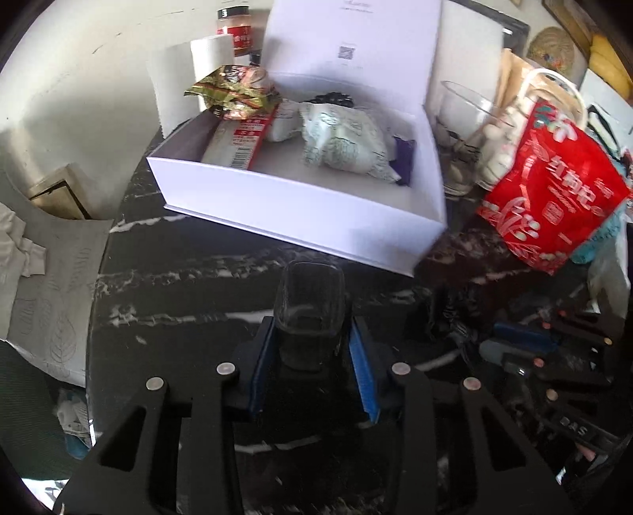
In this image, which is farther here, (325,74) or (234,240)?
(325,74)

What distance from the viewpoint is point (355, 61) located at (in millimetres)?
271

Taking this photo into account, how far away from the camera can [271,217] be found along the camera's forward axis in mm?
196

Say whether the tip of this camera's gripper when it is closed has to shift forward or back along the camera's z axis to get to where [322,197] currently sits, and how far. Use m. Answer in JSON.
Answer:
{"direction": "forward", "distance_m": 0.032}

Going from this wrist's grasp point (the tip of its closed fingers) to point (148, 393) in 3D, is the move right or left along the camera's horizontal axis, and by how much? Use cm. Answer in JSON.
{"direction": "left", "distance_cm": 5.3}

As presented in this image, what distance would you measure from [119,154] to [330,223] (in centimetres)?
76.2

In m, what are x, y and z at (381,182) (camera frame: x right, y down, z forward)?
(0.077, -0.086, 0.261)

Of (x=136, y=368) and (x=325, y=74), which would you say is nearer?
(x=136, y=368)

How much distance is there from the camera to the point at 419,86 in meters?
0.270

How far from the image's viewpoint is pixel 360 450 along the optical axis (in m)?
0.128

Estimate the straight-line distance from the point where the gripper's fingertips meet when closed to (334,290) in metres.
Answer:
0.020

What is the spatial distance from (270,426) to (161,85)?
0.419m

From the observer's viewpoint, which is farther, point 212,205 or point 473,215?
point 473,215

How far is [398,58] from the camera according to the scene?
255 millimetres

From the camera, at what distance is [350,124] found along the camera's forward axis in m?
0.220

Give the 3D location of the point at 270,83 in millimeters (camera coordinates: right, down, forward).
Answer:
(-46, -181, 205)

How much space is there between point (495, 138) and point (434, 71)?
0.138 metres

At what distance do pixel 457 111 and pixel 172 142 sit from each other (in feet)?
0.971

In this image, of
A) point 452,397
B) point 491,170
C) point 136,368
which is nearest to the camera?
point 452,397

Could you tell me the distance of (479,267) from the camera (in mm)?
219

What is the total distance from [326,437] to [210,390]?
0.377 ft

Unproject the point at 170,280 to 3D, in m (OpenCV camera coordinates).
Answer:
(-0.124, 0.020, 0.184)

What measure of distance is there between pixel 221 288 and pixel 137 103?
68.4 centimetres

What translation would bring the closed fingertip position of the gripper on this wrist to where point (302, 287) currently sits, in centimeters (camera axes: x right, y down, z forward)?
(-0.6, -1.9, 0.1)

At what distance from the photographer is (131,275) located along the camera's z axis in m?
0.182

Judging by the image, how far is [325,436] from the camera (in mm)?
134

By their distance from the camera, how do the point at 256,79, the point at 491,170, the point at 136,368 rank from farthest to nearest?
the point at 491,170 > the point at 256,79 > the point at 136,368
